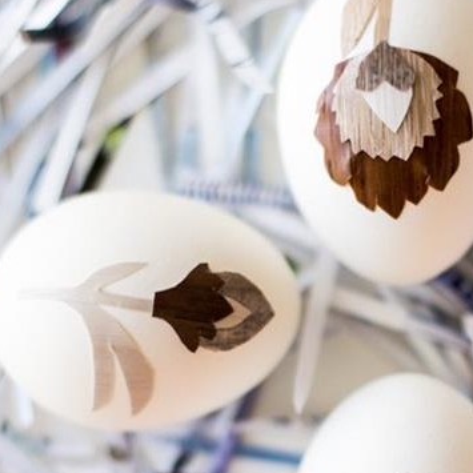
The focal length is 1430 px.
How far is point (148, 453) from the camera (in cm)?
29.0
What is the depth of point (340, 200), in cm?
25.0
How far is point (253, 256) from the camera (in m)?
0.259
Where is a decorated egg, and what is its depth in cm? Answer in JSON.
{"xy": [397, 119], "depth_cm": 24.1}
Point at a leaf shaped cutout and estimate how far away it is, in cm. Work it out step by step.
Pixel: (119, 352)
Endpoints: (91, 304), (139, 412)
Size in the image = sqrt((139 - 91)^2 + (412 - 304)^2) = 118 px
True size: about 2.0 cm
Distance from the camera = focal length * true size / size in the image = 1430 * 2.0 / 118 = 24.2 cm
